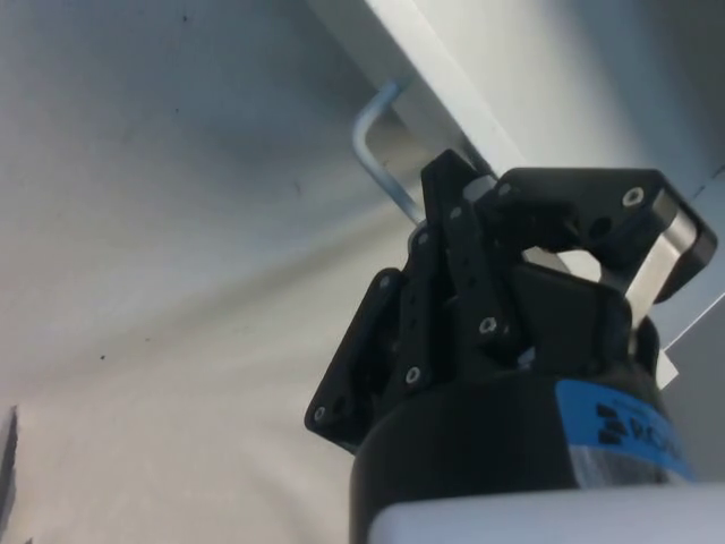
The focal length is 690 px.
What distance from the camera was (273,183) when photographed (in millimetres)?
530

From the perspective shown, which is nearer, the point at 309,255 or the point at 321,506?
the point at 309,255

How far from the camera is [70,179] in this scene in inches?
18.34

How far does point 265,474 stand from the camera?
621 mm

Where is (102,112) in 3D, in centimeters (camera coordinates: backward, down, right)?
(-46.1, -11.3, -17.4)

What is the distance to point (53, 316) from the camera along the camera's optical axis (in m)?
0.49

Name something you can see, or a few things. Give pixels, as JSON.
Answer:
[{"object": "metal handle", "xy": [361, 138]}]

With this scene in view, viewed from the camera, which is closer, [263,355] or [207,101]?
[207,101]

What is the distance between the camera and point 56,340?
1.635ft

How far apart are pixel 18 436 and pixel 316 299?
246 millimetres

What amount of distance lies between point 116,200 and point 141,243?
0.04m

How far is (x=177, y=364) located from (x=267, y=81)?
22.9cm

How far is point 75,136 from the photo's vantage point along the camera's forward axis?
458mm

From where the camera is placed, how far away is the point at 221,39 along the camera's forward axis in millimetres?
477

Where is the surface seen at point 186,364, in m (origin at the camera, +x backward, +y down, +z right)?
(-0.549, 0.064, -0.142)

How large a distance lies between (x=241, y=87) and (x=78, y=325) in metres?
0.21

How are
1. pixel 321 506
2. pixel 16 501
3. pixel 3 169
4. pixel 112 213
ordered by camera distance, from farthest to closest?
pixel 321 506, pixel 16 501, pixel 112 213, pixel 3 169

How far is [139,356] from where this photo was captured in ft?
1.74
